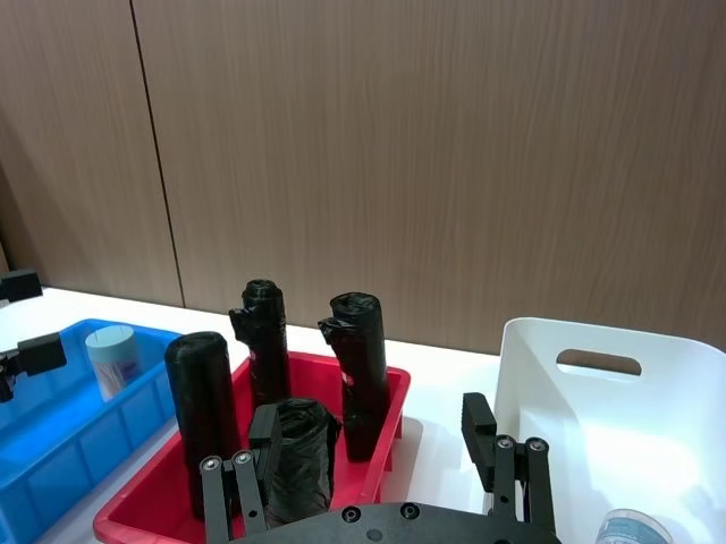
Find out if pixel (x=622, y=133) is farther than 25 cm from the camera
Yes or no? Yes.
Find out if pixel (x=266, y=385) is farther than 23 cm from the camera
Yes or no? Yes.
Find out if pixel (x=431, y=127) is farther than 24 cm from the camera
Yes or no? Yes.
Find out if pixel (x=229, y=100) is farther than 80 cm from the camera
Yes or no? No.
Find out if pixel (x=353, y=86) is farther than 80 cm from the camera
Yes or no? No.
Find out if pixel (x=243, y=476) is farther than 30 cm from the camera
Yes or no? No.
